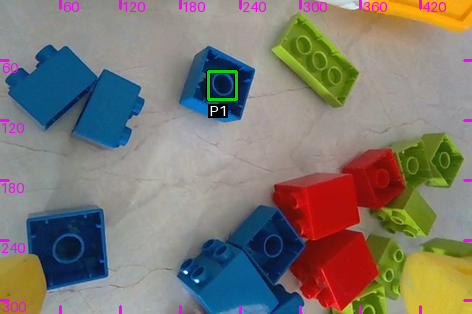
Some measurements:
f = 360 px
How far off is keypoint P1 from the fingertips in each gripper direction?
Right by 0.2 cm; up by 1.1 cm; forward by 12.6 cm.
